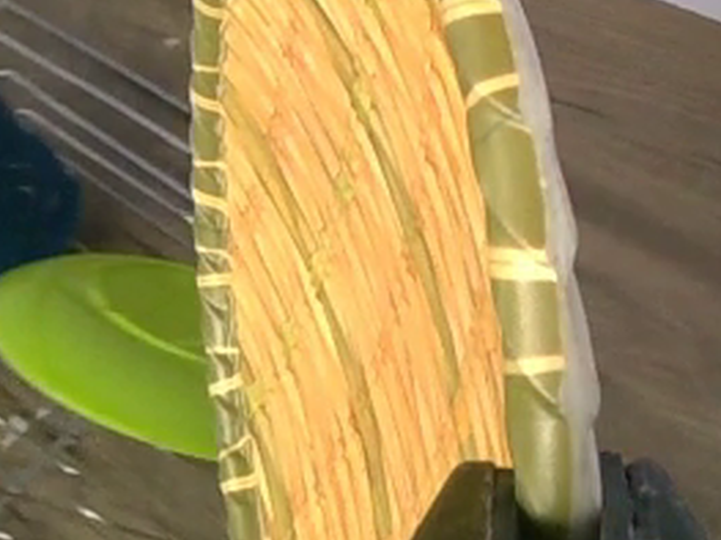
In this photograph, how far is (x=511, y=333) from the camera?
8.1cm

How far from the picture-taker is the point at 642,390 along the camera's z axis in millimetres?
442

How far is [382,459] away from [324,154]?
0.164 feet

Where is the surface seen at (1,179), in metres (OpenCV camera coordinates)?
(-0.161, -0.043, 0.515)

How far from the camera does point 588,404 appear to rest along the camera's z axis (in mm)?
80

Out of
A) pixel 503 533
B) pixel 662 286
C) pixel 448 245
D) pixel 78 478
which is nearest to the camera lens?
pixel 503 533

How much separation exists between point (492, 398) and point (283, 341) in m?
0.09

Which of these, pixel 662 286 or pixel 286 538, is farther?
pixel 662 286

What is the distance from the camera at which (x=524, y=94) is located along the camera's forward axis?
8.1 cm

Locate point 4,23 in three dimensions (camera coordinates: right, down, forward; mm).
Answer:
(-226, -159, 713)

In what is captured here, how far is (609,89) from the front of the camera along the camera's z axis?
538 mm

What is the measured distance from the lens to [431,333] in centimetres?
14.6

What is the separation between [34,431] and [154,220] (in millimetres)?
119

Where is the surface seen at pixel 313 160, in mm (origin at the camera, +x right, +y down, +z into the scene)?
(-8, -19, 187)

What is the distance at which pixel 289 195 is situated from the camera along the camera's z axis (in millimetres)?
199

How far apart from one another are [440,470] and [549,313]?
0.238 ft

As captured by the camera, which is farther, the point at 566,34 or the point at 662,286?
the point at 566,34

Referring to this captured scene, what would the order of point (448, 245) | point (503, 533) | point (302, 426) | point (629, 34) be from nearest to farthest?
1. point (503, 533)
2. point (448, 245)
3. point (302, 426)
4. point (629, 34)

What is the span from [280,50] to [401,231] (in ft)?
0.18

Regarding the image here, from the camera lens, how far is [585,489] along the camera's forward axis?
0.262 ft

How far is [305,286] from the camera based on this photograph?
19.8 cm

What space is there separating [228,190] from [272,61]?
3.7cm

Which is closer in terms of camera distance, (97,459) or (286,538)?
(286,538)
